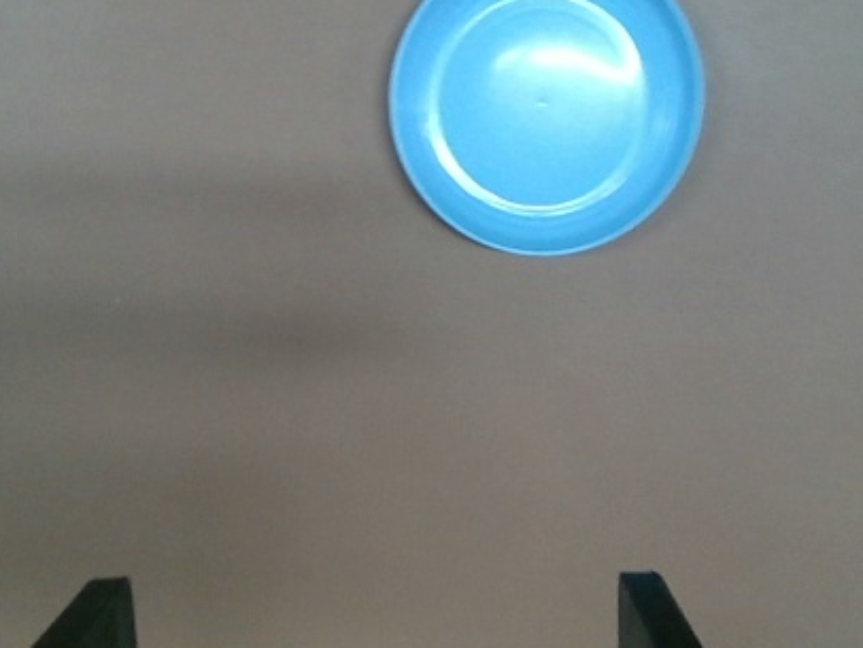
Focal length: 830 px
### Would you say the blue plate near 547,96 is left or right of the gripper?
right

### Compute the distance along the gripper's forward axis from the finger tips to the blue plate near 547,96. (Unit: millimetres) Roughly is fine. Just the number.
391

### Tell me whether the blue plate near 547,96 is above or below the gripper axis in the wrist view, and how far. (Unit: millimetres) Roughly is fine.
up 139

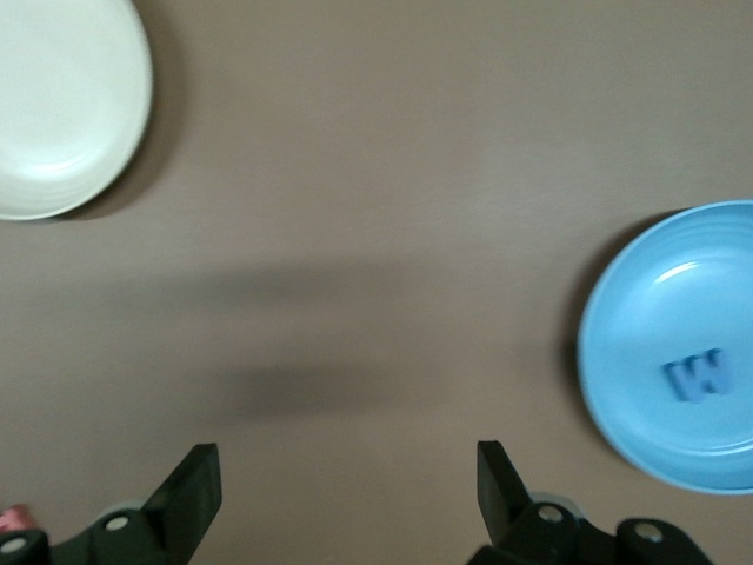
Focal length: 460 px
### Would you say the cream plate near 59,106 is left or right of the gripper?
left

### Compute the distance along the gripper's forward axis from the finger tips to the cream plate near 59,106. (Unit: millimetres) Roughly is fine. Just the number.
197

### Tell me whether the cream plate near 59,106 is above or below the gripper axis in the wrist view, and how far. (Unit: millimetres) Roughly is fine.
up 172

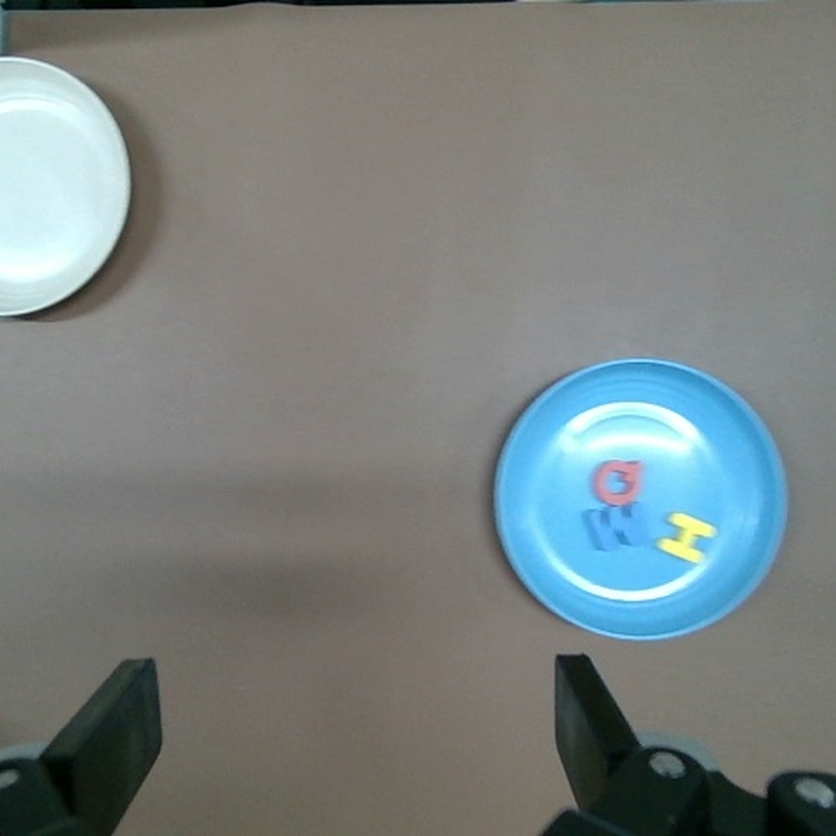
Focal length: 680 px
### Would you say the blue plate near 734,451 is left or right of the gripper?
right

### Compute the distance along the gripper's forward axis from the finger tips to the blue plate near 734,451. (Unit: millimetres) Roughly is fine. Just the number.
315

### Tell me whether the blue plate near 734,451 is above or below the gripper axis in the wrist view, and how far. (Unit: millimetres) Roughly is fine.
up 1

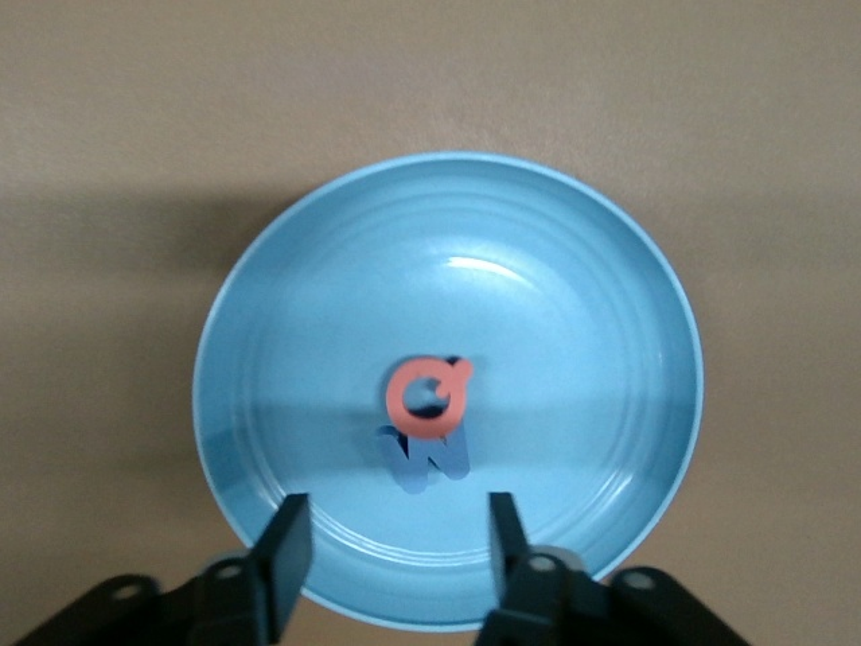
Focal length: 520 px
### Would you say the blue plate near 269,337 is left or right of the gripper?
left

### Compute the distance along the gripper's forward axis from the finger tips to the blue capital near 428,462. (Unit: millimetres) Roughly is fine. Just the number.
57

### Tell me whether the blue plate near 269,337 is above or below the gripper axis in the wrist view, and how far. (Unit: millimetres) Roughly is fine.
up 50

